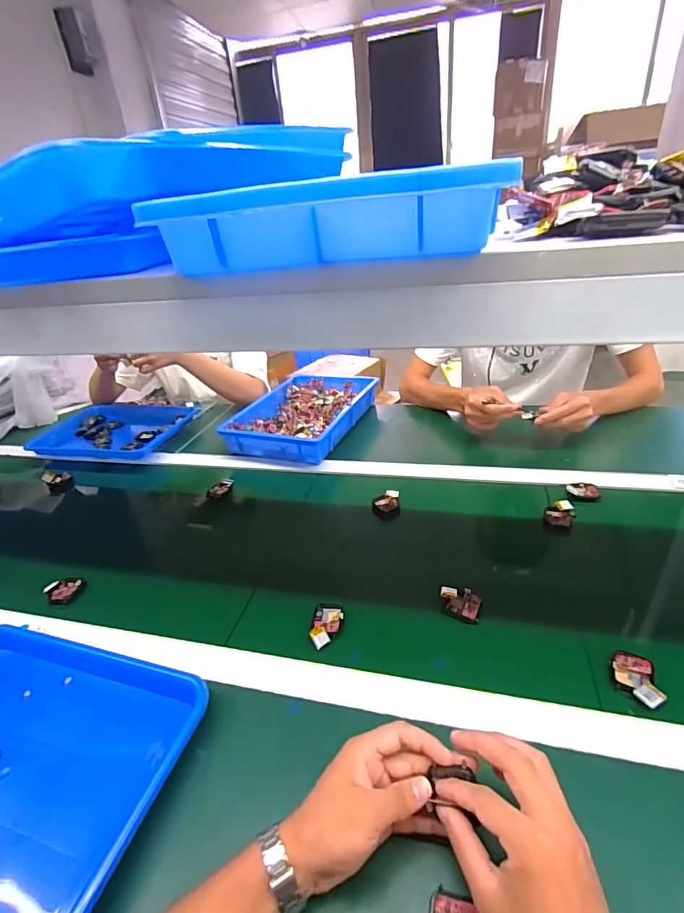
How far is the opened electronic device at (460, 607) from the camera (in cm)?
55.1
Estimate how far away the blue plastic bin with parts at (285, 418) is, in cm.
104.2
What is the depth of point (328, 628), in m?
0.54
